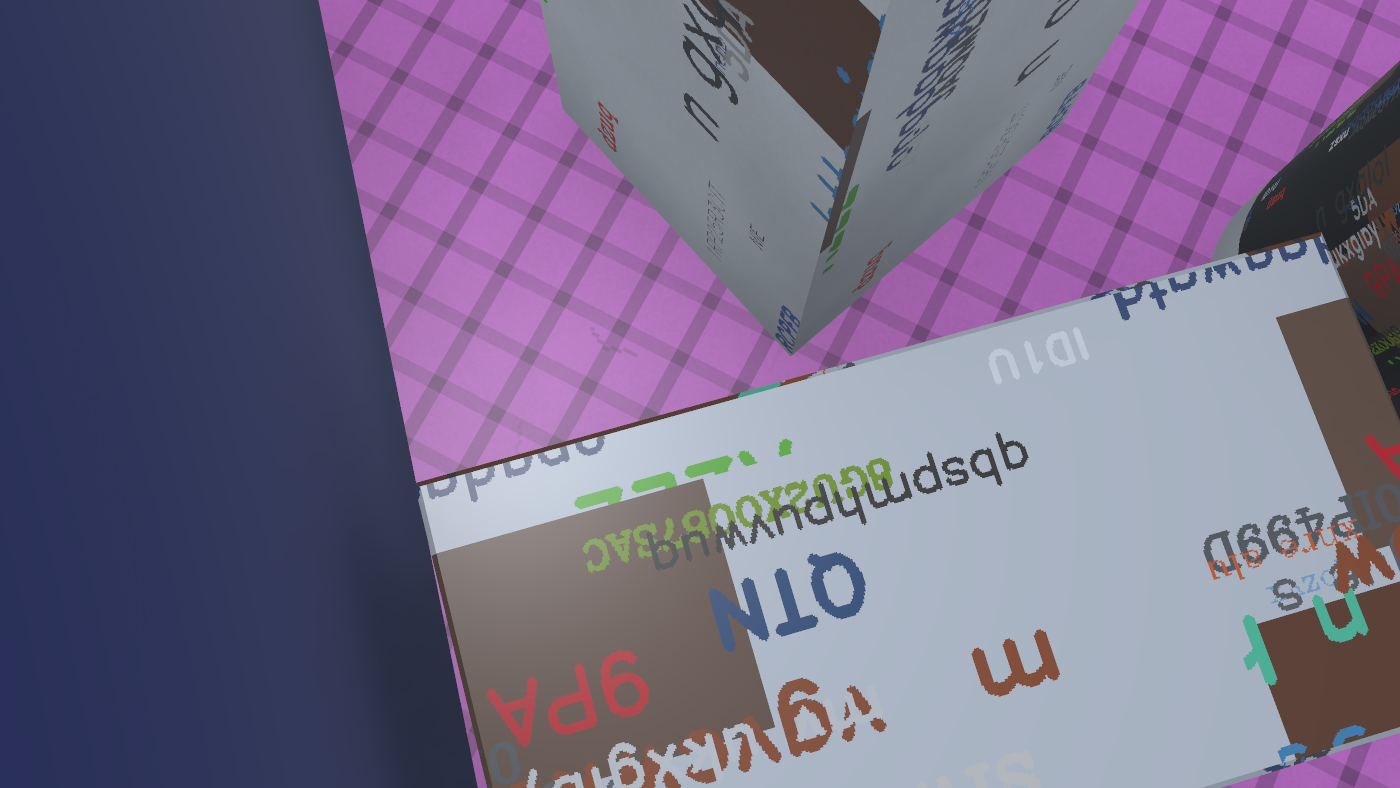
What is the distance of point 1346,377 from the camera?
0.183 meters

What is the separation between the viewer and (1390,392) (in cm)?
22.6

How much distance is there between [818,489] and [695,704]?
3.2 cm

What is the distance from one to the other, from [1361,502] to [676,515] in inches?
3.59

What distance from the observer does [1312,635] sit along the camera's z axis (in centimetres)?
17.5

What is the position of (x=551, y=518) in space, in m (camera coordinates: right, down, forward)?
(-0.020, 0.016, 0.178)

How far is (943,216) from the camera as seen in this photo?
0.255 meters

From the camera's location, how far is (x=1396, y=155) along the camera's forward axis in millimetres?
191

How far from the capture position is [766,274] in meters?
0.231

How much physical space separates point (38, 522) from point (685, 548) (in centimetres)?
9.7

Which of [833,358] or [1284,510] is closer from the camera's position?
[1284,510]

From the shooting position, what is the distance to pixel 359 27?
0.273 m

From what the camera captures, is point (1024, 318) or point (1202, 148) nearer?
point (1024, 318)

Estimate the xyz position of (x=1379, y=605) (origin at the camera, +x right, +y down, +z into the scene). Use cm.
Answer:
(8.9, 2.8, 17.6)

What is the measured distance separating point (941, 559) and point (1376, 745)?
11.9 centimetres

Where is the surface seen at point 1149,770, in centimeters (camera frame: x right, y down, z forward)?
(5.7, 4.8, 17.1)

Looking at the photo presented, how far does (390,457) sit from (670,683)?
3.19 inches

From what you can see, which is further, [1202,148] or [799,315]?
[1202,148]

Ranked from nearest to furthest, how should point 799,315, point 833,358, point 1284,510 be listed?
point 1284,510 → point 799,315 → point 833,358

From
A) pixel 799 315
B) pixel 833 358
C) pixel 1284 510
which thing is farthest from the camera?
pixel 833 358

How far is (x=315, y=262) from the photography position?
0.207 metres

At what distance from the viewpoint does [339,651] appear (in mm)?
164
